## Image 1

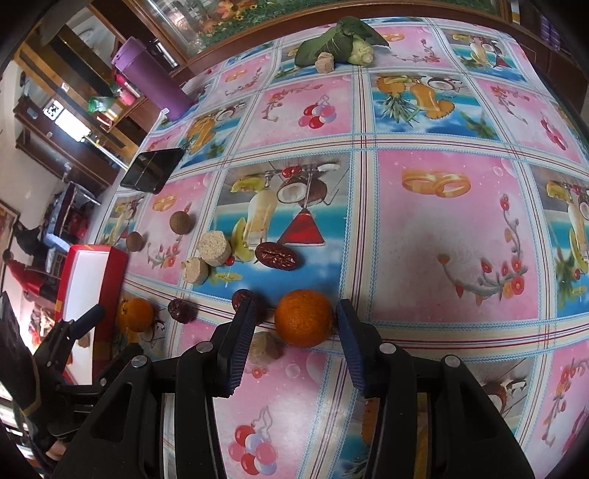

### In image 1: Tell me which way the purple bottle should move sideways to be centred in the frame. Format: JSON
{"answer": "right"}

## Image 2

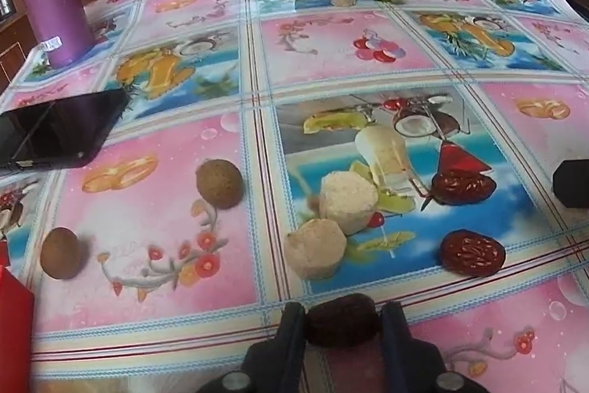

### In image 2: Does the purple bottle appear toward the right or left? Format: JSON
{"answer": "left"}

